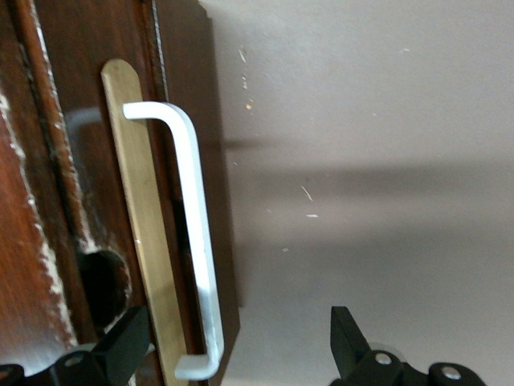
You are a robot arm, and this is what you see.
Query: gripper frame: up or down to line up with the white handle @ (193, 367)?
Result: down
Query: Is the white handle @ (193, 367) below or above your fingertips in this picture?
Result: below
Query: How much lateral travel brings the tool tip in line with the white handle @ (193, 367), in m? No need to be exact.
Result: left: 0.03 metres
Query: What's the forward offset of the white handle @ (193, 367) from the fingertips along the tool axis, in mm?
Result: 15 millimetres
